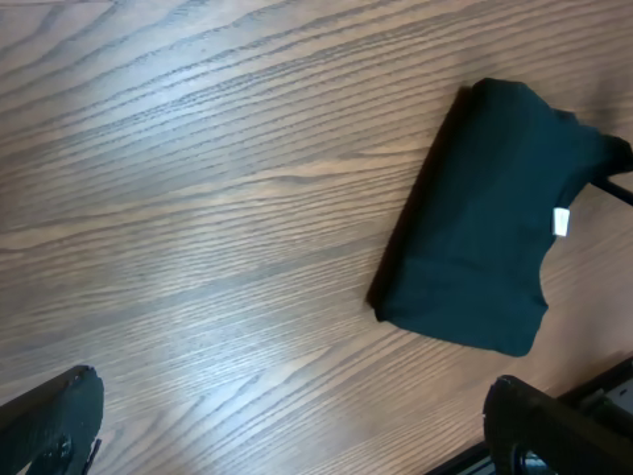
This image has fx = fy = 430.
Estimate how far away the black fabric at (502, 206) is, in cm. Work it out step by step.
Real span ≈ 22.3 cm
Opposite edges: (433, 337), (554, 109)
Span in the image = √((554 - 433)² + (337 - 109)²) = 258 px
Distance = focal length · real span / span in the image = 430 · 22.3 / 258 = 37.2 cm
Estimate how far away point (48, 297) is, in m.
0.28
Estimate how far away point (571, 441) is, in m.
0.07
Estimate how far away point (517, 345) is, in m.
0.43
